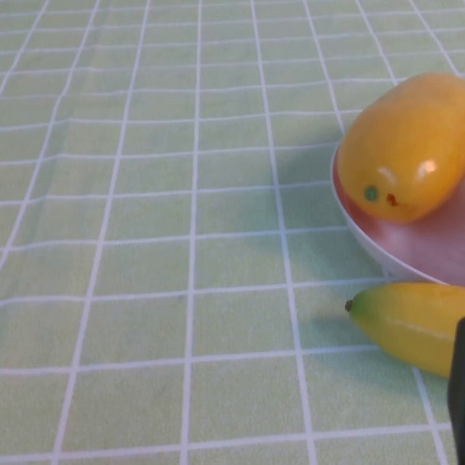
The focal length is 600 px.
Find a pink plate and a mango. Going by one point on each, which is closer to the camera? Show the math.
Pink plate: at (441, 247), depth ≈ 29.9 cm
Mango: at (409, 148), depth ≈ 26.8 cm
Comparison: 26.8 < 29.9
Answer: mango
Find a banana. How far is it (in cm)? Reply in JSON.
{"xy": [409, 319], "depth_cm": 23.3}
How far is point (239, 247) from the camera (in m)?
0.308
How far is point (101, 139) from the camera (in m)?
0.386
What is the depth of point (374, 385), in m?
0.244
